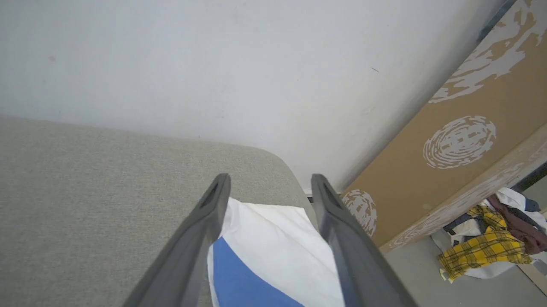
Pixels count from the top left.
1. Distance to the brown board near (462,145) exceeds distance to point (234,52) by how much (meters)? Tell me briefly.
My estimate is 0.116 m.
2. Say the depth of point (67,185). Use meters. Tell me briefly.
The camera is 0.234 m from point (67,185).
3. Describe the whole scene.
Two dark gripper fingers point towards a white and blue cloth at the edge of a grey surface with a rounded corner. A brown panel with white circular patterns leans at an angle on the right, with a pile of fabric near it. A plain pale wall fills the background.
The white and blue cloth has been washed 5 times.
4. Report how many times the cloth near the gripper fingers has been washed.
5 times
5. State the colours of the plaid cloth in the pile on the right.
The plaid cloth is yellow and black.
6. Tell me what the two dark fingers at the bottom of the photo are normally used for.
gripping and holding objects
